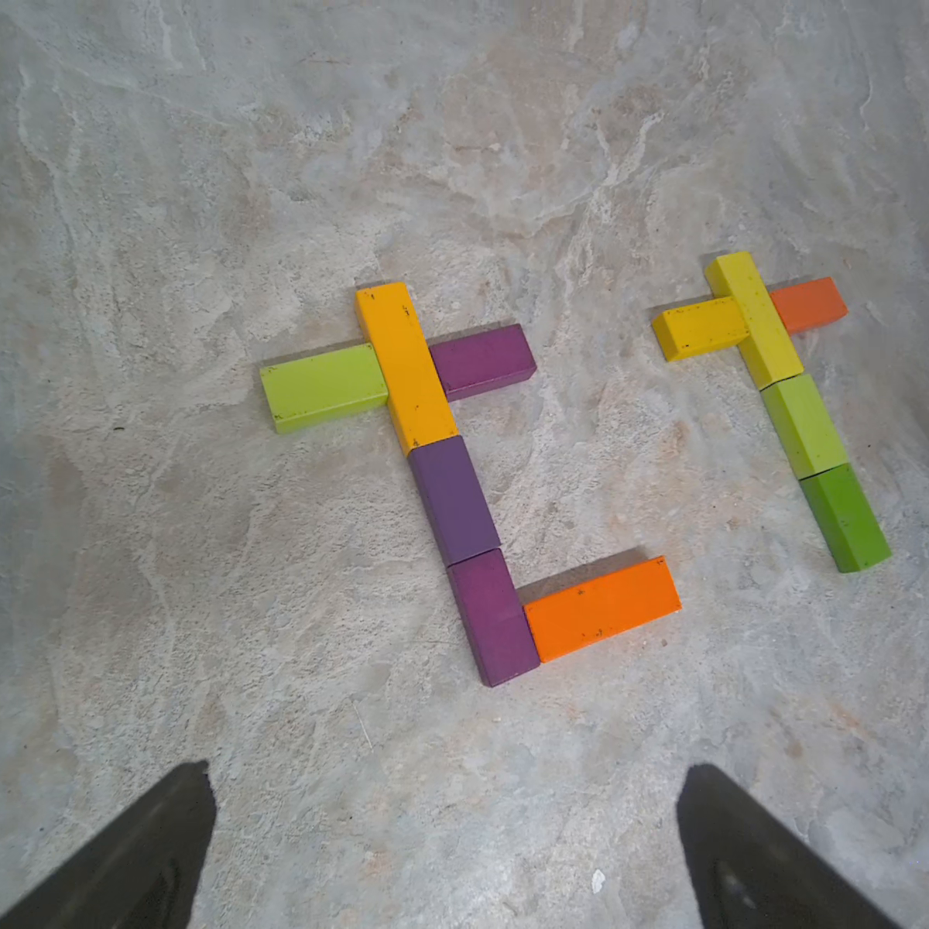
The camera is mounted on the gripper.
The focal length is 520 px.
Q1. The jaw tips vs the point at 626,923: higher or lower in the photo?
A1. higher

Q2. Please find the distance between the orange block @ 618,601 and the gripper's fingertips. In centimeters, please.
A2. 19.5

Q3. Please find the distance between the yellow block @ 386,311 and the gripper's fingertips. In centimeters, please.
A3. 23.4

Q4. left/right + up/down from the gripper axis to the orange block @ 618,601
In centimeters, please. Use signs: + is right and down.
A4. 8.7, 8.3

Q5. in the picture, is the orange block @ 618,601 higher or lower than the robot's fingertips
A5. higher

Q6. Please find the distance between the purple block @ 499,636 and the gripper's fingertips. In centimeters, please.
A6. 16.0

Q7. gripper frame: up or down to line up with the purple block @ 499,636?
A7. down

